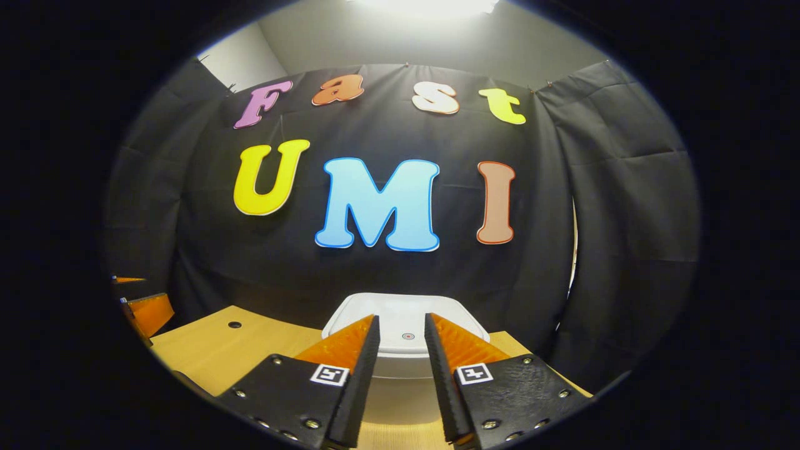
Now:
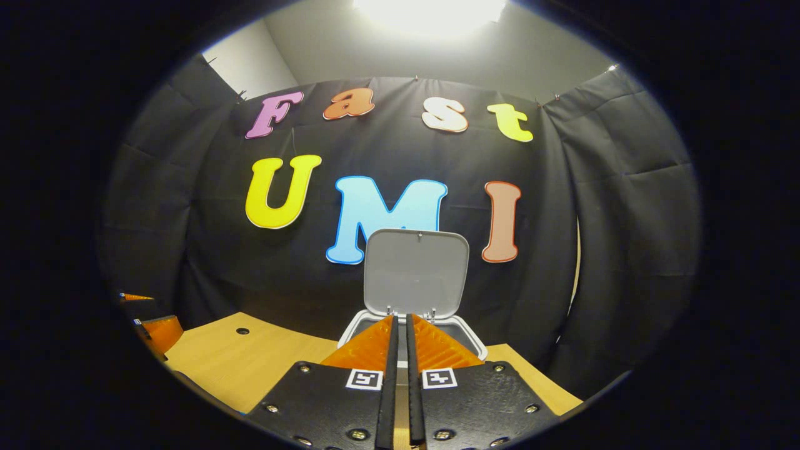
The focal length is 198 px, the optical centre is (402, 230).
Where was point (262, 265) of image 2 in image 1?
[252, 254]
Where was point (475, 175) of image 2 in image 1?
[467, 155]
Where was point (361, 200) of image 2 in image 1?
[350, 181]
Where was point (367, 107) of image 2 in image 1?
[357, 91]
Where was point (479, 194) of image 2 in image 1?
[472, 174]
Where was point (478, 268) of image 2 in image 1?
[473, 250]
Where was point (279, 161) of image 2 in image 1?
[267, 148]
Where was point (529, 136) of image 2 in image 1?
[521, 119]
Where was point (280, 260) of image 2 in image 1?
[269, 248]
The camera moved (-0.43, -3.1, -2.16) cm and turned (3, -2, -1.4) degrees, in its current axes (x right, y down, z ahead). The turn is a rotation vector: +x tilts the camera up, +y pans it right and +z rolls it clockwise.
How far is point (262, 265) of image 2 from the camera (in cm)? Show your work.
Same point in image 1: (252, 254)
Lens distortion: too large to triangulate
Depth by eye ≈ 57.2 cm
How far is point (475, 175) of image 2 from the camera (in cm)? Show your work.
Same point in image 1: (467, 155)
Lens distortion: too large to triangulate
Depth by eye ≈ 60.6 cm
